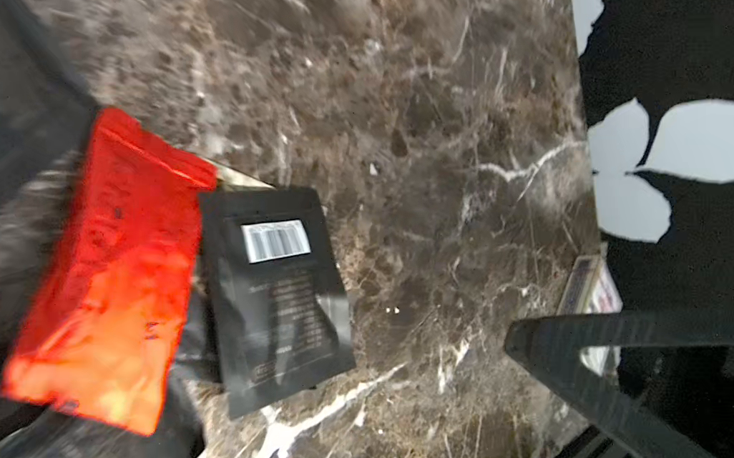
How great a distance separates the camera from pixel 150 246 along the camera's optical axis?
0.166 metres

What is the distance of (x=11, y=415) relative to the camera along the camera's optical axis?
12.8 cm

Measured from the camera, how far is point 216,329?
0.197 meters

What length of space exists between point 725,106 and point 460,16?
0.325m

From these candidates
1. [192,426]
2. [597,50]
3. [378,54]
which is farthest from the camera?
[597,50]

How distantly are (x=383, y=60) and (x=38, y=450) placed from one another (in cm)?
26.7

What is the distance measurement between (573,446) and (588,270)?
140 millimetres

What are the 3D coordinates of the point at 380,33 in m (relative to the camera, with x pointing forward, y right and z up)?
(0.311, 0.004, 0.109)

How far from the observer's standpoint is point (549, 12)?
0.495m

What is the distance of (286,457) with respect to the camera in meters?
0.224

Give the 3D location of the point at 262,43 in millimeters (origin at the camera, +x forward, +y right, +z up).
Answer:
(240, -53, 86)

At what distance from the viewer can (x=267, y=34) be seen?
0.243 meters

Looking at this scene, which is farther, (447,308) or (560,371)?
(447,308)

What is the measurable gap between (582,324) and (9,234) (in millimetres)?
191

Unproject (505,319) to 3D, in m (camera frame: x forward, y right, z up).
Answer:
(0.391, 0.096, -0.064)

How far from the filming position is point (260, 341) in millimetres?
209

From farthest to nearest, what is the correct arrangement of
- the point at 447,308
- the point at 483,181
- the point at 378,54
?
the point at 483,181 → the point at 447,308 → the point at 378,54

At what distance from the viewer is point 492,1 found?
0.419 m

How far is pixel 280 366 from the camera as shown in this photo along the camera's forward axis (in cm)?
21.5

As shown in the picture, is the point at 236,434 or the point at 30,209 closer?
the point at 30,209

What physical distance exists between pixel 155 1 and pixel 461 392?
0.284m

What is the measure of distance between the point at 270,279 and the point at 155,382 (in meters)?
0.072

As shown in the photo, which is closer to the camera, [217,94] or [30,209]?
[30,209]
